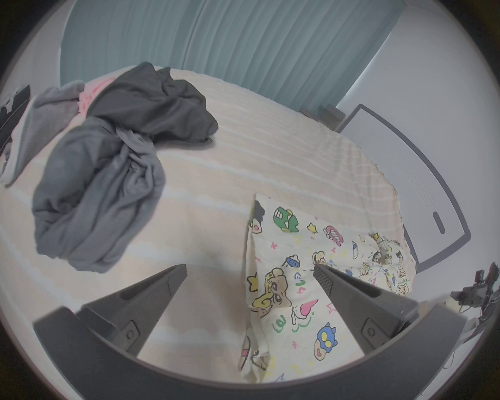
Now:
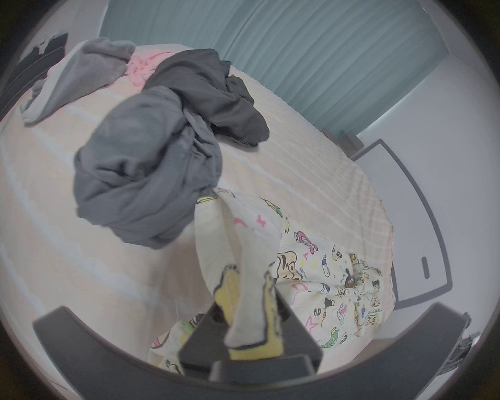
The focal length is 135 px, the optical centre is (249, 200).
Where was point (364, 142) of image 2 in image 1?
[345, 111]
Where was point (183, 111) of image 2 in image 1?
[116, 132]
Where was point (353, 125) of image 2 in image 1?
[330, 98]
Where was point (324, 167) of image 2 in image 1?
[304, 144]
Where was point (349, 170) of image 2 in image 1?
[334, 142]
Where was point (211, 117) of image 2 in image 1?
[142, 127]
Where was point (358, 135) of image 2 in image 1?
[337, 106]
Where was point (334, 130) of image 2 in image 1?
[312, 107]
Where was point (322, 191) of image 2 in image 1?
[303, 170]
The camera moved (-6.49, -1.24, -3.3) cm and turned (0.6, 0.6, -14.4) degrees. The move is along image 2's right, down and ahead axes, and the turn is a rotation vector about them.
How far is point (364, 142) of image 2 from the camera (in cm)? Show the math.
In image 1: (345, 111)
Lens distortion: too large to triangulate
Depth by eye ≈ 117.9 cm
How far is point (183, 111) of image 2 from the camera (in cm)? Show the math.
In image 1: (116, 132)
Lens distortion: too large to triangulate
Depth by eye ≈ 15.5 cm
